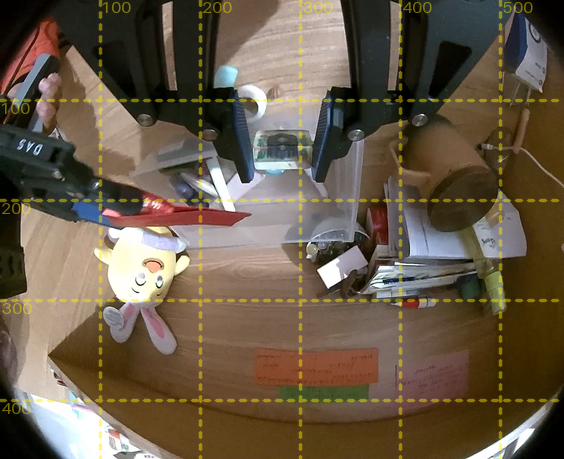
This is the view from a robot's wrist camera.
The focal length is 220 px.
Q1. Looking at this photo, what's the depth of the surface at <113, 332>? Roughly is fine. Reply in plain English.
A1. The photo places the surface at <113, 332> at a depth of 32 cm.

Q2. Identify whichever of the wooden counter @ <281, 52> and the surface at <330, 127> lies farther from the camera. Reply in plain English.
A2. Depth comparison of the wooden counter @ <281, 52> and the surface at <330, 127>: the farther is the wooden counter @ <281, 52>.

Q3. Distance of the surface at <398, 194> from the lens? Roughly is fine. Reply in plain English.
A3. Measured from the camera, the surface at <398, 194> is 24 cm away.

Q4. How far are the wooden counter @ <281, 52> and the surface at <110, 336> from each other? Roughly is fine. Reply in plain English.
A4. Measured in 3D, the distance from the wooden counter @ <281, 52> to the surface at <110, 336> is 57 cm.

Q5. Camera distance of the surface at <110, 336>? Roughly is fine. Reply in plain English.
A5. Measured from the camera, the surface at <110, 336> is 32 cm away.

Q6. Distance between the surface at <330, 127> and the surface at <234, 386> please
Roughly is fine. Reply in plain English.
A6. The straight-line distance between the surface at <330, 127> and the surface at <234, 386> is 40 cm.

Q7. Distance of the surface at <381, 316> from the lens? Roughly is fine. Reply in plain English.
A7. By my estimate, the surface at <381, 316> is 32 cm from the camera.

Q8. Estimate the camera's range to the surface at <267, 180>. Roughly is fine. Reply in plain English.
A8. Along the camera's viewing axis, the surface at <267, 180> is 31 cm out.

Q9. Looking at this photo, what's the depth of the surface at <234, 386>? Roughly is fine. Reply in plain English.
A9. The camera's distance to the surface at <234, 386> comes out to 30 cm.

